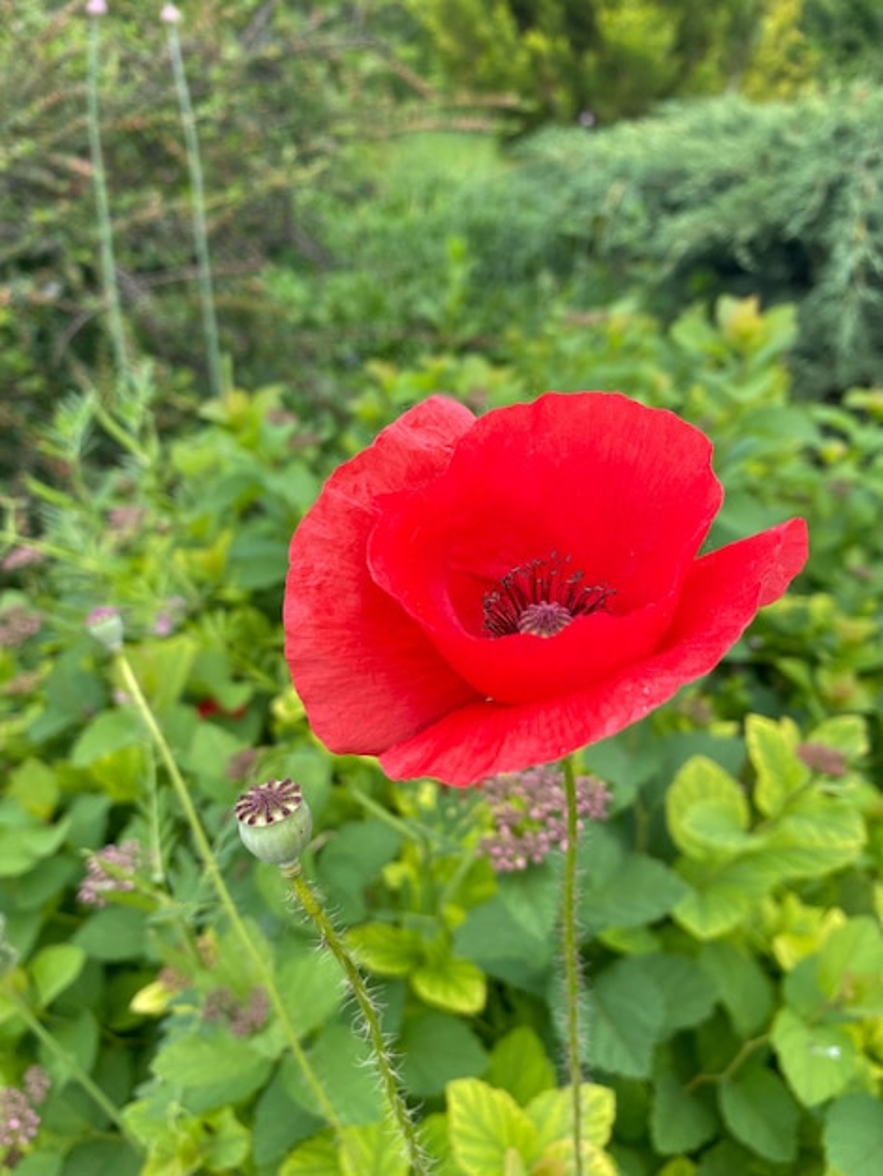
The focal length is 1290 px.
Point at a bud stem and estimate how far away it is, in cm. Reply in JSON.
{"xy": [365, 1009], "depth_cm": 19.7}
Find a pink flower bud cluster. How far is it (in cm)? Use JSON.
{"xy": [536, 814], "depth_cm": 27.4}
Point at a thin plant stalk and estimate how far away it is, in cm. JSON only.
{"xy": [224, 889], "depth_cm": 25.4}
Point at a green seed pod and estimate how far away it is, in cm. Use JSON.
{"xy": [275, 821], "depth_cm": 19.1}
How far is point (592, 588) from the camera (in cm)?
22.9
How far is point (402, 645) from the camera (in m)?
0.212
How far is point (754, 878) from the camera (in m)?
0.341
